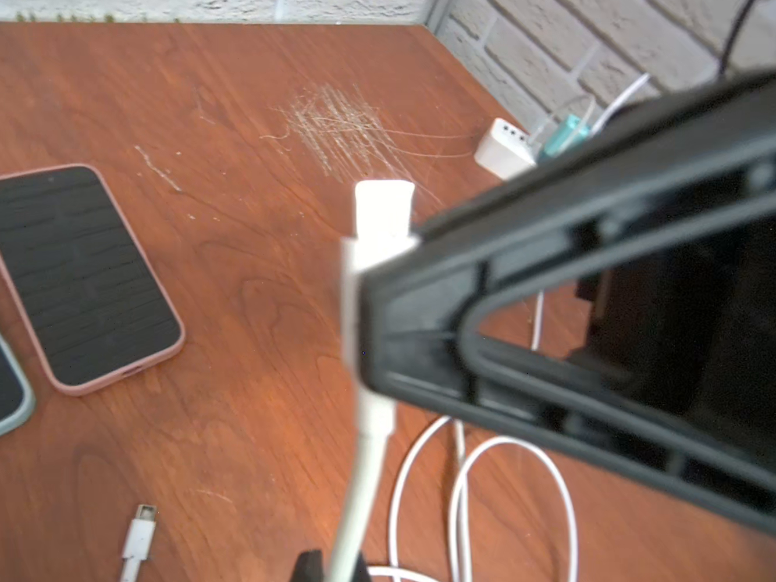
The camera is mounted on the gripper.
forward distance from the jaw tips along the approach axis to the phone located at (x=102, y=319): 14.8 cm
left/right shift for the phone located at (x=102, y=319): 13.6 cm to the left
